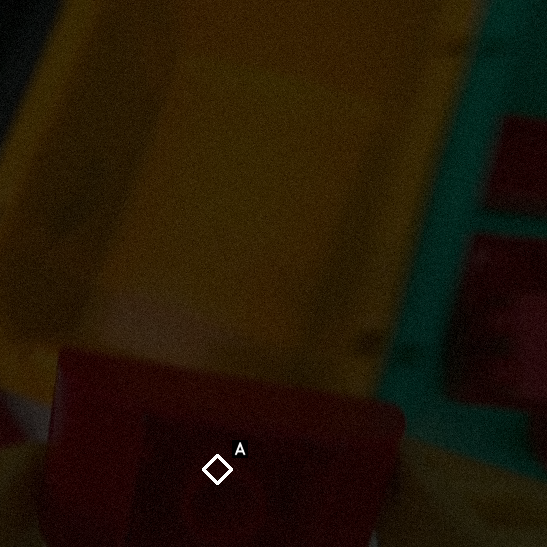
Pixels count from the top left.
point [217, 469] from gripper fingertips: 2 cm
